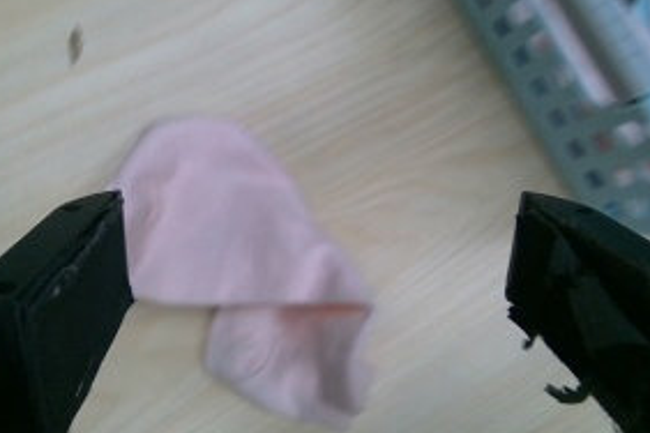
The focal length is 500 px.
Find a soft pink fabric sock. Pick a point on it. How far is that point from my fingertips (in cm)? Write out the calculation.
Where the fingertips would meet: pixel (319, 226), depth ~ 11.4 cm
Soft pink fabric sock: pixel (231, 252), depth ~ 21.8 cm
Ahead = object depth - fingertip depth = 21.8 - 11.4 = 10.4 cm
Right of the fingertips ~ -2.9 cm
Down from the fingertips ~ 1.8 cm
Total distance = sqrt(ahead**2 + right**2 + down**2) = sqrt(10.4**2 + (-2.9)**2 + 1.8**2) = 10.9 cm
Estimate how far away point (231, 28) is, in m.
0.227
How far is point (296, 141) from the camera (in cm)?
22.5
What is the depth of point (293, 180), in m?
0.223
